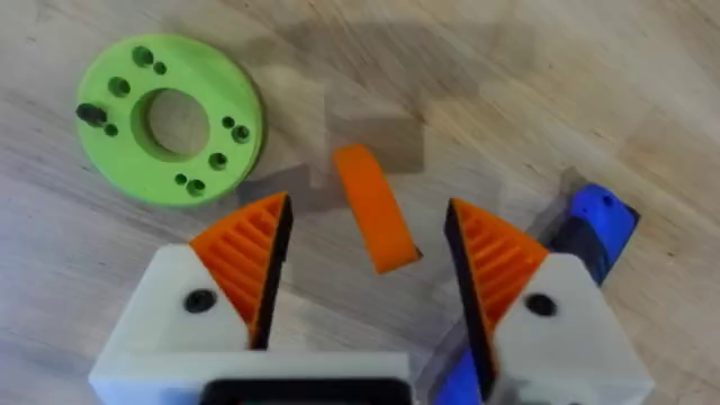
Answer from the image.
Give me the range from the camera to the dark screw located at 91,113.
Depth: 19.8 cm.
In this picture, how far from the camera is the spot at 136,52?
Estimated at 20.3 cm.
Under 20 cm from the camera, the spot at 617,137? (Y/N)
N.
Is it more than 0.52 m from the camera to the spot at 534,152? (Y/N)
N.
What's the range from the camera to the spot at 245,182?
Somewhere near 24.6 cm.
